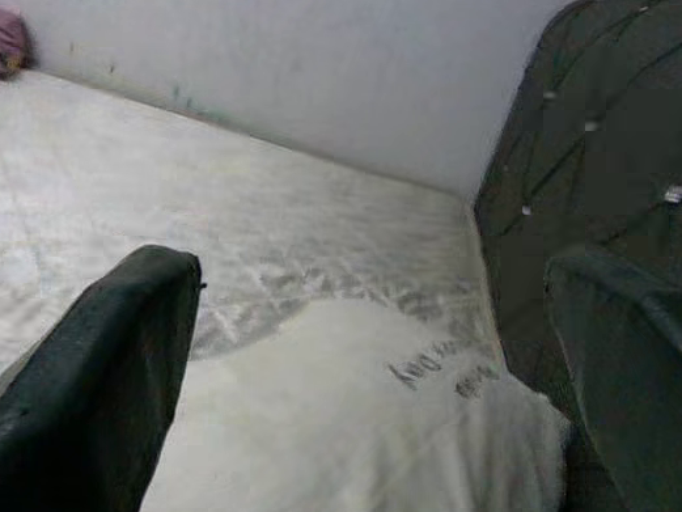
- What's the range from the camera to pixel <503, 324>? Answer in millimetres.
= 802
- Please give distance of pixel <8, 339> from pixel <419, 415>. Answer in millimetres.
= 452
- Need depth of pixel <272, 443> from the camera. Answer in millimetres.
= 355
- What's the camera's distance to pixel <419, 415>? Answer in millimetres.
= 414
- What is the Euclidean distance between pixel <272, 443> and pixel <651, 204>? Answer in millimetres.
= 406
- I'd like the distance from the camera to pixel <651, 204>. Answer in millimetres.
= 505
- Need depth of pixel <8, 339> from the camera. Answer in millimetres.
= 578
